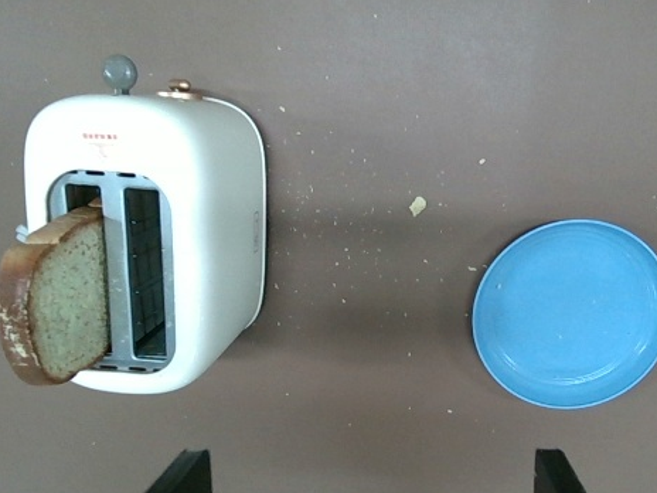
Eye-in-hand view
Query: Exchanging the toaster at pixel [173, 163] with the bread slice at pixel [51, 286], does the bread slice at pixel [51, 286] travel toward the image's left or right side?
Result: right
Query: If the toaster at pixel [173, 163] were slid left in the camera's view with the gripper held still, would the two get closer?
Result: no
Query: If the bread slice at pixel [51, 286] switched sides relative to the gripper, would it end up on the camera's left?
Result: no
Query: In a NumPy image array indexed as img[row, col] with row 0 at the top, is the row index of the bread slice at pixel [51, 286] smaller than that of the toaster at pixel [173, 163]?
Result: no
